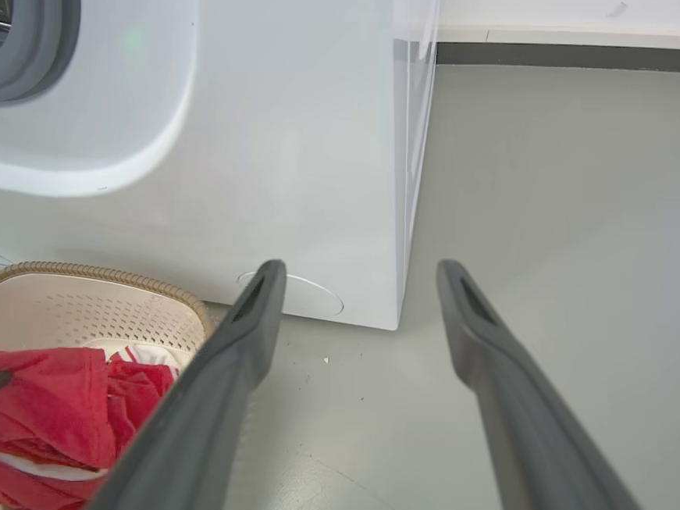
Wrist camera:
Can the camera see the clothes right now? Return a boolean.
True
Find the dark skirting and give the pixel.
column 639, row 56
